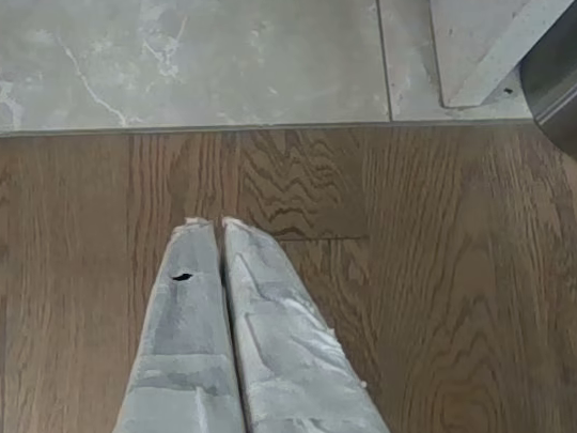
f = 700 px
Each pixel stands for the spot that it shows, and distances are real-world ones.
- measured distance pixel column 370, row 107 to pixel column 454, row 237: 17.5 cm
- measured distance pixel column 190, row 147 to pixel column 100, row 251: 15.7 cm
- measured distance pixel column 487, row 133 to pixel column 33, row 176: 51.3 cm
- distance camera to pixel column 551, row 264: 81.1 cm
